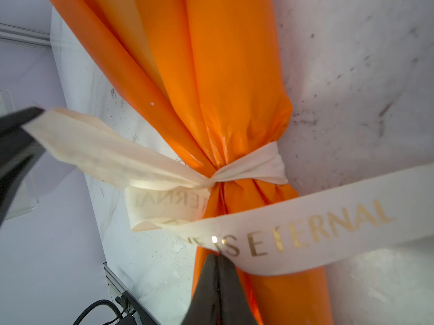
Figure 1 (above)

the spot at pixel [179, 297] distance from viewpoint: 27.2 centimetres
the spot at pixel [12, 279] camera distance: 50.9 centimetres
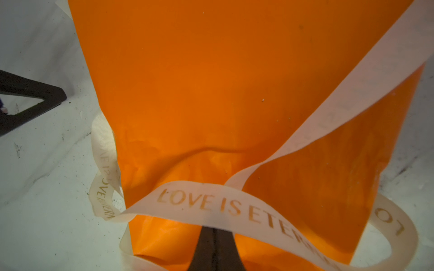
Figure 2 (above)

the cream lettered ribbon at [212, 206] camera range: 9.0 centimetres
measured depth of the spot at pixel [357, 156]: 11.2 centimetres
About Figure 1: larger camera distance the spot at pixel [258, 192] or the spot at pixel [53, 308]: the spot at pixel [53, 308]
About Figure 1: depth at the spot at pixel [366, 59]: 8.2 centimetres
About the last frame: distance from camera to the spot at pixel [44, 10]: 23.2 centimetres
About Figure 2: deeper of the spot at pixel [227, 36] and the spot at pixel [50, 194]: the spot at pixel [50, 194]
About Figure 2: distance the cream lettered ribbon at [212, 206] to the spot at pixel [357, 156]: 11.1 centimetres
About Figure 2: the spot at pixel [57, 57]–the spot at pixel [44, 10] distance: 7.7 centimetres
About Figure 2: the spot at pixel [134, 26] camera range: 12.5 centimetres
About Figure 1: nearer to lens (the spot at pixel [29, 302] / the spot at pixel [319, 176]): the spot at pixel [319, 176]
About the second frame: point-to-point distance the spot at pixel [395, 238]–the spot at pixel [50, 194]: 41.0 centimetres
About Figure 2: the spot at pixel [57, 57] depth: 22.6 centimetres
